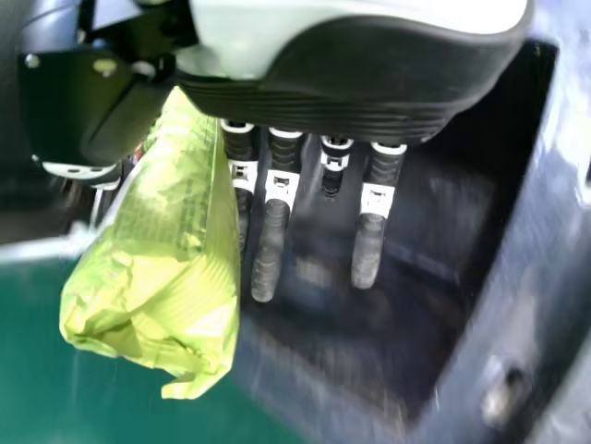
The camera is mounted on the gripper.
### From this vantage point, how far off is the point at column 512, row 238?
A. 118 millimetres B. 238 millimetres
A

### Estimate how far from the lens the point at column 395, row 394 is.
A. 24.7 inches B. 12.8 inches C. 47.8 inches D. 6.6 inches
D

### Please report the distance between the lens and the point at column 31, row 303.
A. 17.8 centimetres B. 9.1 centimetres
A

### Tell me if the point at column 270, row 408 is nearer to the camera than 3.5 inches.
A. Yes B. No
B

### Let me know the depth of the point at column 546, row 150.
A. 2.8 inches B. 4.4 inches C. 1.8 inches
B

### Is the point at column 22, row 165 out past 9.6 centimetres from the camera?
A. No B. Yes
B

